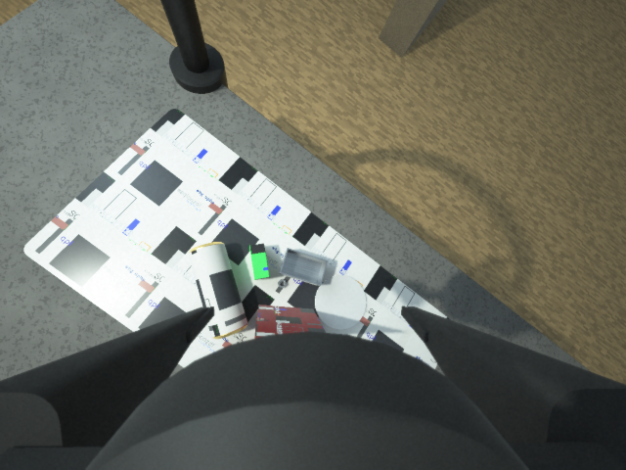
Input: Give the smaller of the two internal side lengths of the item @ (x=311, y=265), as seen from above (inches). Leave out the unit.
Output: 1.5
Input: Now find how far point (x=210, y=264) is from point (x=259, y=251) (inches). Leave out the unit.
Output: 2.9
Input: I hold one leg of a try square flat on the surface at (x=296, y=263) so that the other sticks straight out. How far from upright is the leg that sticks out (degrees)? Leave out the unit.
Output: 0
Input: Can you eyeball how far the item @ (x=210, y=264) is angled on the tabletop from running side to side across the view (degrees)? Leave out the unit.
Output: 71
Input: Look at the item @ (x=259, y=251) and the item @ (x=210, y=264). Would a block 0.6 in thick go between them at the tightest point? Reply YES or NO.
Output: YES
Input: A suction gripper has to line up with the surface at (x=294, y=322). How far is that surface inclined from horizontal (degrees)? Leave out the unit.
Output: 78
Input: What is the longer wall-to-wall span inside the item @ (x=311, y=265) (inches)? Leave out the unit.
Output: 2.5
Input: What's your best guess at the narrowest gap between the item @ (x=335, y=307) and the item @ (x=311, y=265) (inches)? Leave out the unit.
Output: 0.2
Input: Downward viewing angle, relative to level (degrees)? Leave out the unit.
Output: 76
